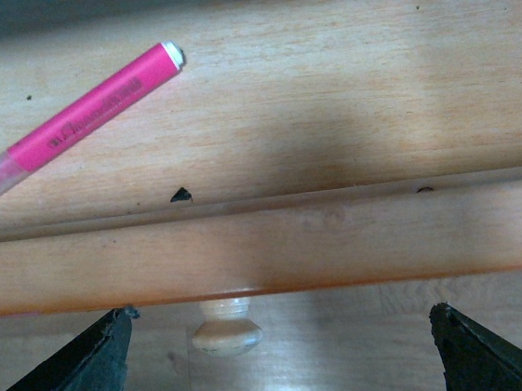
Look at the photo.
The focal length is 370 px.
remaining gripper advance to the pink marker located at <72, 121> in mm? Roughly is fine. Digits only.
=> 111
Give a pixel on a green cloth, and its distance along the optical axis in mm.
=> Green cloth not found.
